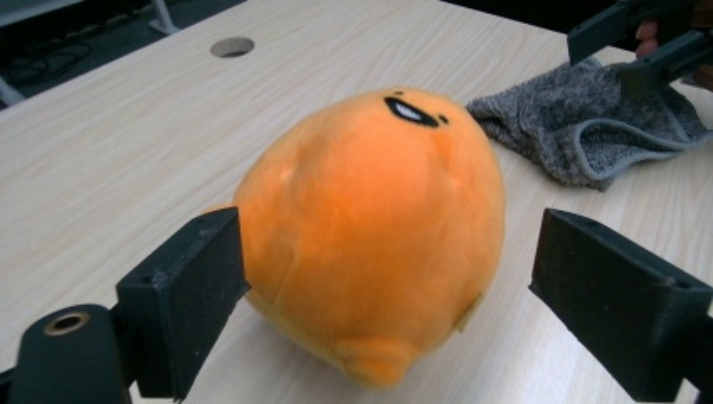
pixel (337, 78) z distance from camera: 366mm.
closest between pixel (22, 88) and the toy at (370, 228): The toy at (370, 228).
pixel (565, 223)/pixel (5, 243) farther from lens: Pixel (5, 243).
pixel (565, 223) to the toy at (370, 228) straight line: 48mm.
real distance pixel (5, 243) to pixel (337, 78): 291mm.
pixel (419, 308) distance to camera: 124mm.
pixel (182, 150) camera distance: 301mm.
